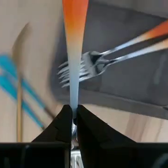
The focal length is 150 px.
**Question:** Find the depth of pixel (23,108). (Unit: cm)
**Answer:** The camera is 21.4 cm from pixel (23,108).

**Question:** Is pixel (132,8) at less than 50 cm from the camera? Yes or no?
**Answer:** yes

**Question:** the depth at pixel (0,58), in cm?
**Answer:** Approximately 20.0 cm.

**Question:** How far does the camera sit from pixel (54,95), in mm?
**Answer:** Depth: 218 mm.

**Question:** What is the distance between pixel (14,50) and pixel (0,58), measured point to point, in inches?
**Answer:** Roughly 0.9 in in a straight line.

